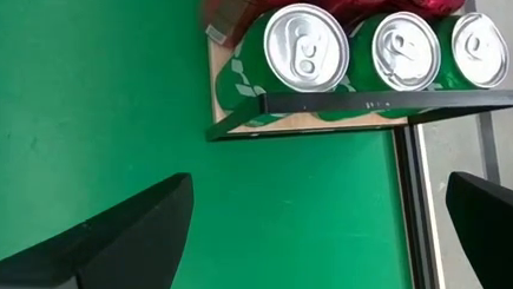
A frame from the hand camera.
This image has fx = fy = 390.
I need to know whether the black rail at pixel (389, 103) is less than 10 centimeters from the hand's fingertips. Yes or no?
No
